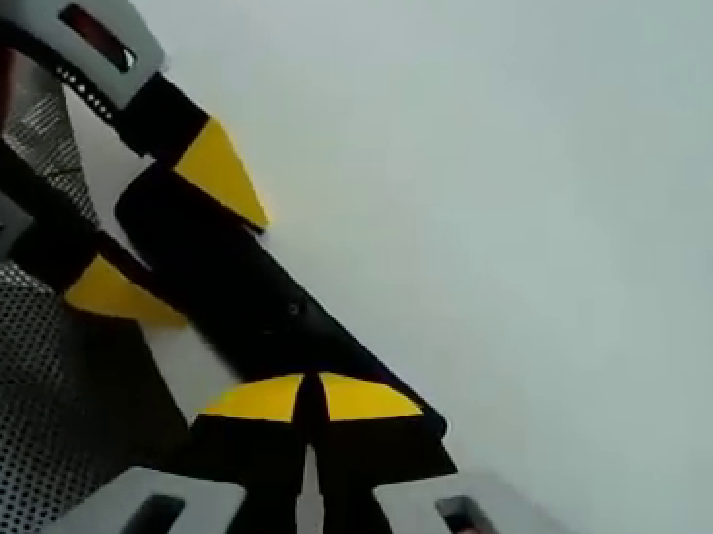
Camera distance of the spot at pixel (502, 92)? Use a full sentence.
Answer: The spot at pixel (502, 92) lies at roughly 16.1cm from the camera.
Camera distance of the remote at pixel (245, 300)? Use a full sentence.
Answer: The remote at pixel (245, 300) lies at roughly 14.3cm from the camera.
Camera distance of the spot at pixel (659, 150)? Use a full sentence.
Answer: The spot at pixel (659, 150) lies at roughly 15.2cm from the camera.
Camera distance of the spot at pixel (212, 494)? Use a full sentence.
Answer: The spot at pixel (212, 494) lies at roughly 5.7cm from the camera.
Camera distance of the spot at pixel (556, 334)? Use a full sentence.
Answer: The spot at pixel (556, 334) lies at roughly 14.3cm from the camera.
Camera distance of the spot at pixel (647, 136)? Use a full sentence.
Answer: The spot at pixel (647, 136) lies at roughly 15.4cm from the camera.
